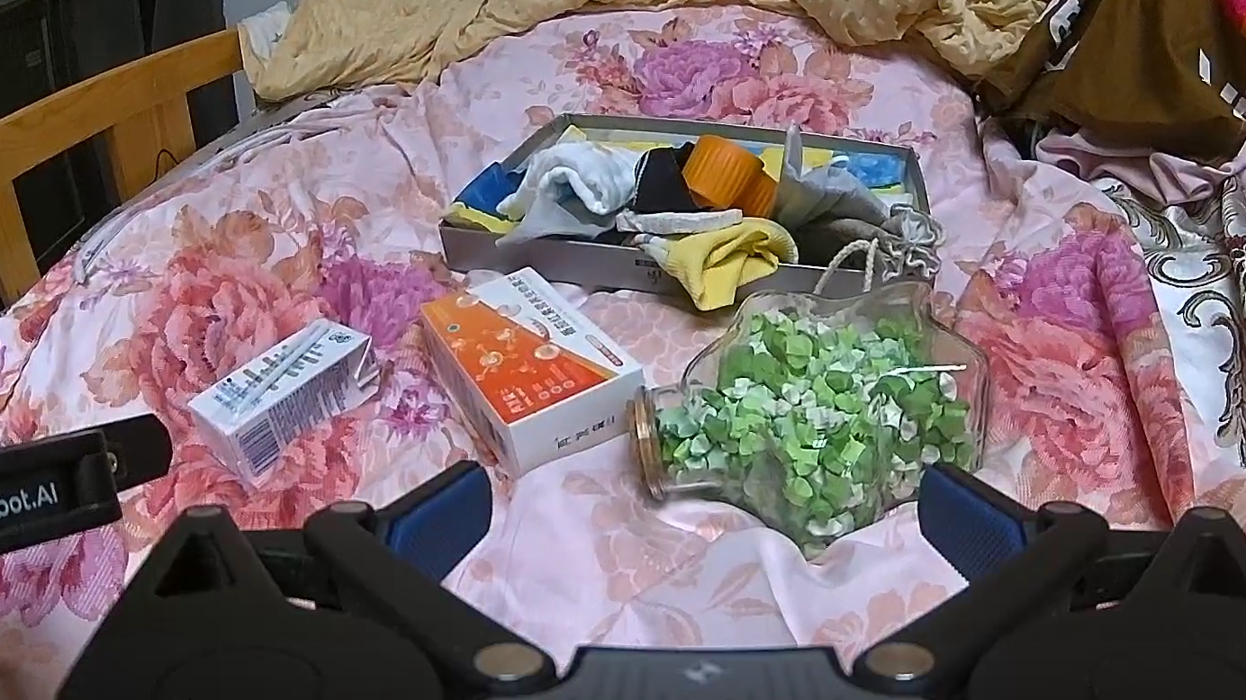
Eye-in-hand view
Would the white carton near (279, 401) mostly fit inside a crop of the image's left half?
yes

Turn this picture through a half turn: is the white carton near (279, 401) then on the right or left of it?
right

